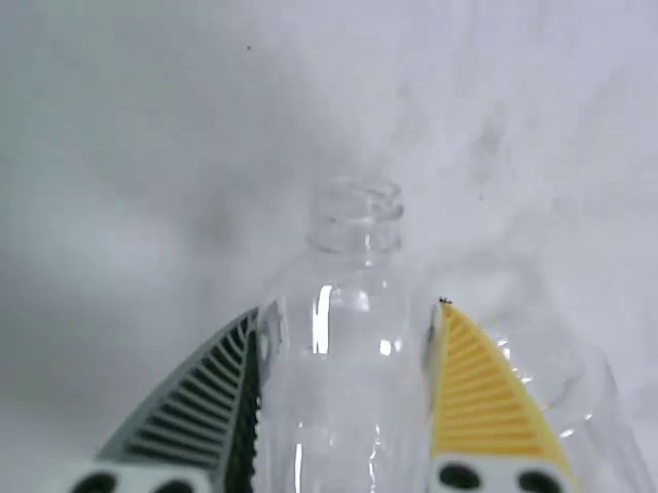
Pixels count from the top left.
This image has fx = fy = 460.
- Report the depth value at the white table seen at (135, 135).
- 12.7 cm or so.
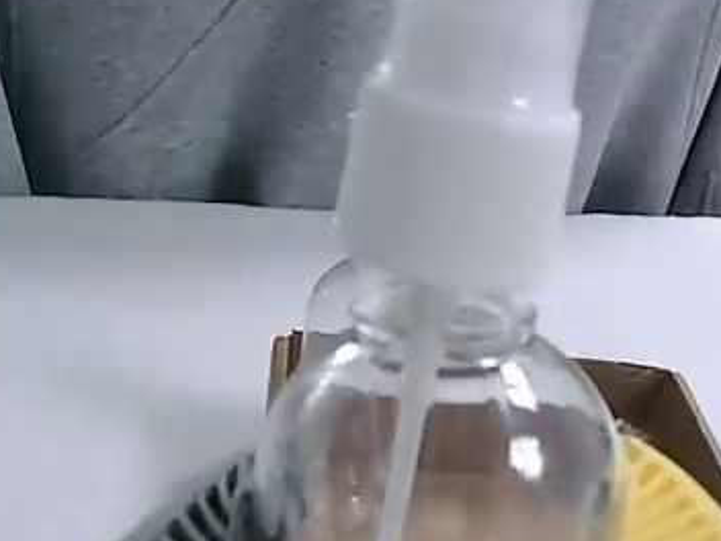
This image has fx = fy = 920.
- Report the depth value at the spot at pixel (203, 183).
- 55.8 cm or so.
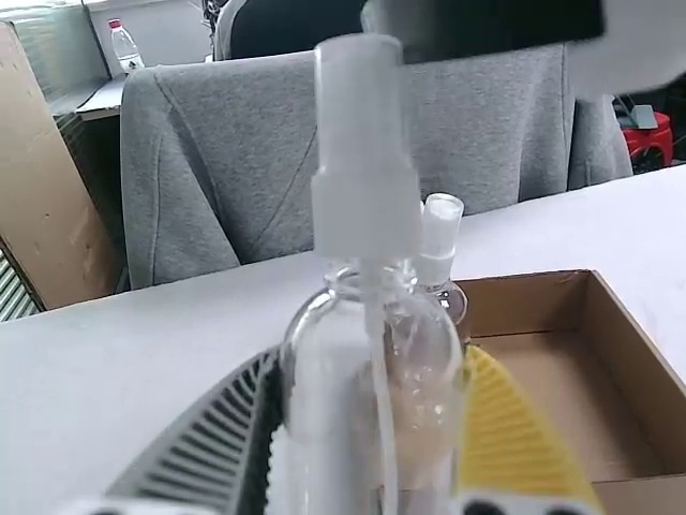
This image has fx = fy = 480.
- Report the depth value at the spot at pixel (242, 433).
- 9.3 cm or so.
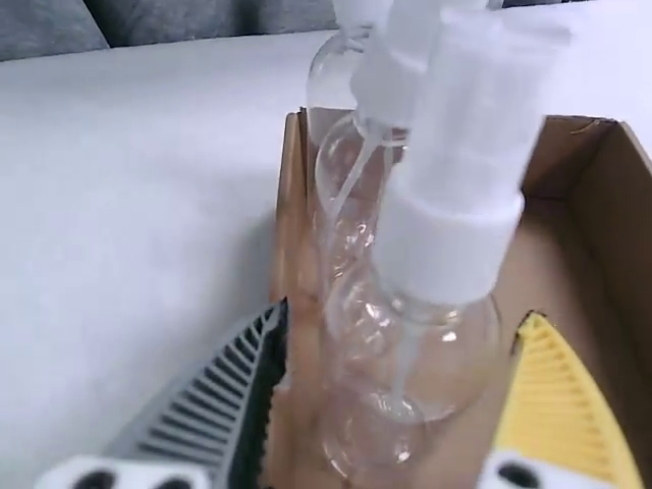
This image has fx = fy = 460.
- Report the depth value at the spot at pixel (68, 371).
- 22.0 cm or so.
